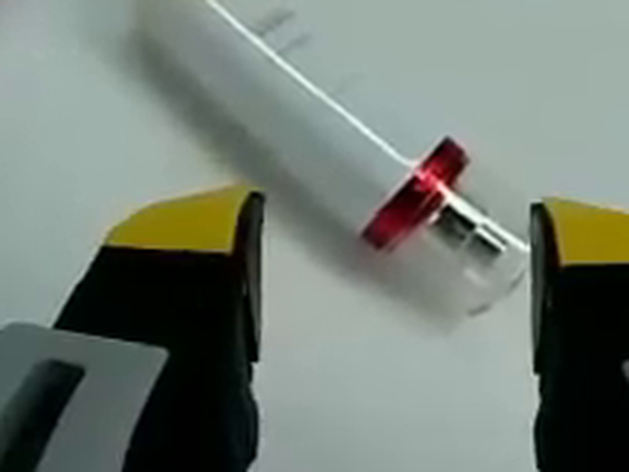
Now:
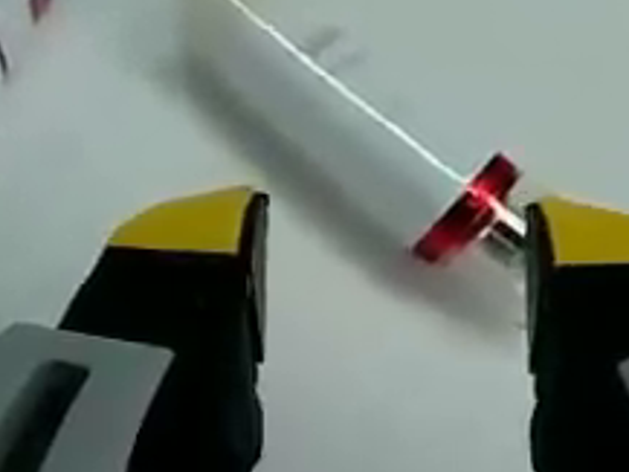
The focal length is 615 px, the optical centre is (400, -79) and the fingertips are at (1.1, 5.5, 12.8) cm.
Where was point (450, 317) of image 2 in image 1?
[403, 304]
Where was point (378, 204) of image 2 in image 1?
[327, 188]
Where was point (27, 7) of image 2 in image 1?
out of view
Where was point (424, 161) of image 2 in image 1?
[373, 145]
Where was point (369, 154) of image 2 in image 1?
[319, 138]
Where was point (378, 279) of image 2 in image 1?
[328, 264]
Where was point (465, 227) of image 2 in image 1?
[413, 211]
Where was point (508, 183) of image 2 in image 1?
[457, 168]
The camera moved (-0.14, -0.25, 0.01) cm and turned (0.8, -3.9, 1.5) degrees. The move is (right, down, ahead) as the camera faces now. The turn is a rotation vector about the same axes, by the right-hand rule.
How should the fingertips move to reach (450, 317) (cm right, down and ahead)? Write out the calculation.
Same point in image 1: (403, 304)
Lens distortion: too large to triangulate
Estimated depth ≈ 17.5 cm
Right of the camera ≈ 1.7 cm
Down from the camera ≈ 13.3 cm
From the fingertips = (right, down, depth) − fingertips = (1.7, 13.3, 17.5) − (1.1, 5.5, 12.8) = (0.6, 7.8, 4.7) cm
Between the fingers? no
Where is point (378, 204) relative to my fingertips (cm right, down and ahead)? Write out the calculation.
Same point in image 1: (327, 188)
Lens distortion: too large to triangulate
Estimated depth ≈ 18.1 cm
Right of the camera ≈ -0.7 cm
Down from the camera ≈ 9.0 cm
From the fingertips = (right, down, depth) − fingertips = (-0.7, 9.0, 18.1) − (1.1, 5.5, 12.8) = (-1.8, 3.5, 5.3) cm
Between the fingers? no
